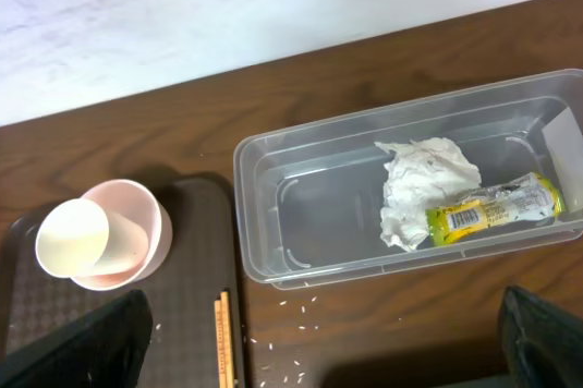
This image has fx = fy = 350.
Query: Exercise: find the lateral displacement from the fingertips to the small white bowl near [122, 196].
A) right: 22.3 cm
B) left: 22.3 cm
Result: B)
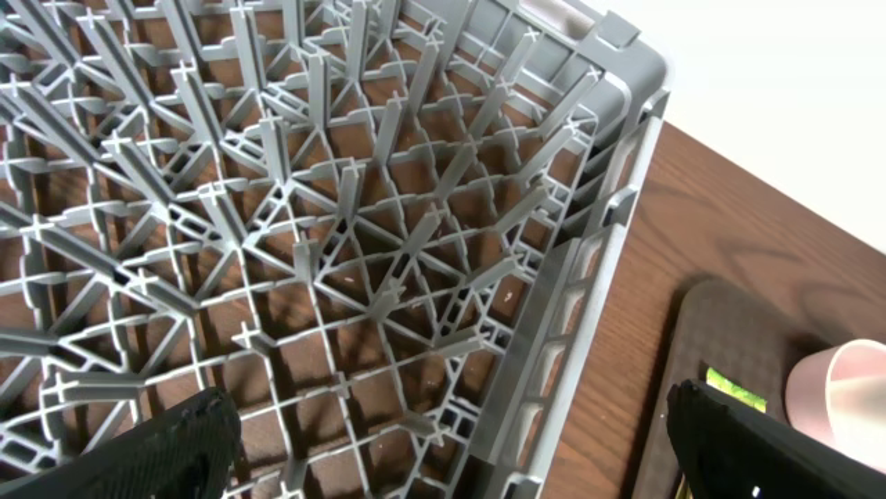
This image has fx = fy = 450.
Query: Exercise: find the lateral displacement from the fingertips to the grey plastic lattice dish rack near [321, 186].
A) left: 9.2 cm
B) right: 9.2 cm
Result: A)
